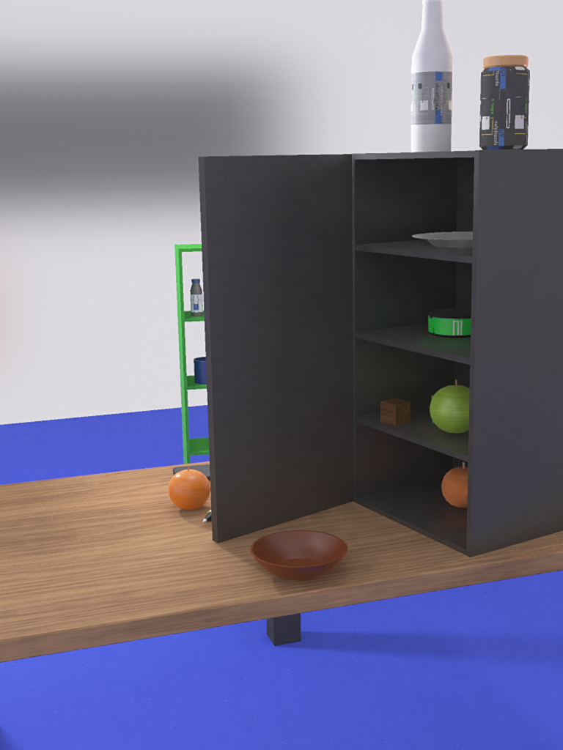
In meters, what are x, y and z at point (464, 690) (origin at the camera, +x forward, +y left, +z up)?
(2.850, -0.524, -0.904)

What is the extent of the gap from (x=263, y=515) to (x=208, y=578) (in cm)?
19.4

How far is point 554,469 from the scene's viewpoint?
1.492 meters

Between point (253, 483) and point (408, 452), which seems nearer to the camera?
point (253, 483)

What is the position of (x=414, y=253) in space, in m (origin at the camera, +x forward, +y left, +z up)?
(1.452, -0.194, 0.177)

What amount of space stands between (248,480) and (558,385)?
48.4 centimetres

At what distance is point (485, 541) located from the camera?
1.441 metres

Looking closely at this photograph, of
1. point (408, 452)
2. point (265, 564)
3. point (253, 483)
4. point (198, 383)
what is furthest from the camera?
point (198, 383)

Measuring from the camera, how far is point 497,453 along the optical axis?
1.423 meters

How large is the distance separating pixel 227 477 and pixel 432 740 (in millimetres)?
1460

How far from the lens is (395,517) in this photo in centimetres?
157.5

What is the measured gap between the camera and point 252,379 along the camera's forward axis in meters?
1.491

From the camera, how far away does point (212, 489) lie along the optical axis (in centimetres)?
148.4

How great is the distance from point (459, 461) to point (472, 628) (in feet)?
5.394

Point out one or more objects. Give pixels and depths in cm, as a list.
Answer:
- jar [504,102]: 137.2 cm
- bottle [432,84]: 145.9 cm

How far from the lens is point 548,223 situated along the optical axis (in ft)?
4.588

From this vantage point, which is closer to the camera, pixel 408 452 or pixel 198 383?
pixel 408 452

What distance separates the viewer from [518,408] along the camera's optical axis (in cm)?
143.0
